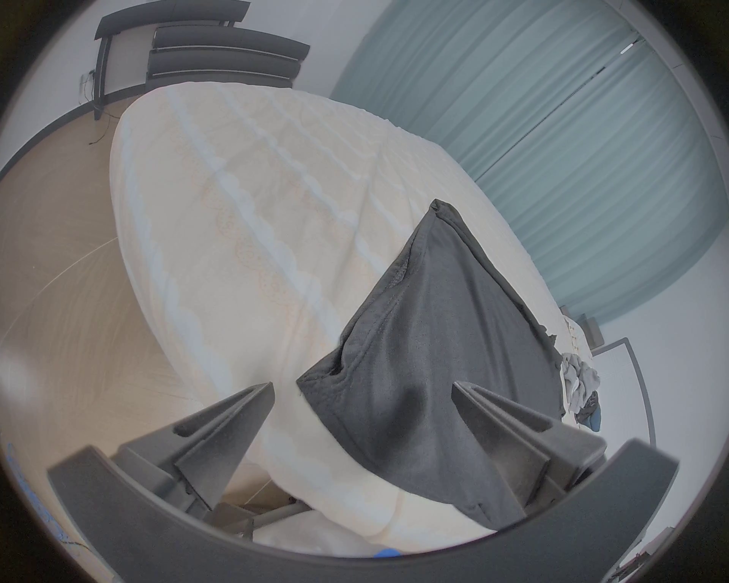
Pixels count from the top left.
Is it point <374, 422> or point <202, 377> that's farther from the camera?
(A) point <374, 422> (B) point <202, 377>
(A)

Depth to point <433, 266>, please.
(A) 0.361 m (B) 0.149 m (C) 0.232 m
(C)

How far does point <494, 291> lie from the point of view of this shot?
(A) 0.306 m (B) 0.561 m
(A)

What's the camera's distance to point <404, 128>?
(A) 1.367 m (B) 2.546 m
(A)

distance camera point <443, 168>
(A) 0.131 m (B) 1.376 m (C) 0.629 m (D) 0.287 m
(C)

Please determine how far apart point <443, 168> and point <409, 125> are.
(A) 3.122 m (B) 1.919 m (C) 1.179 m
(C)

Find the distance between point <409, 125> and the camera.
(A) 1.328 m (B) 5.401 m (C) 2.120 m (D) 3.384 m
(A)

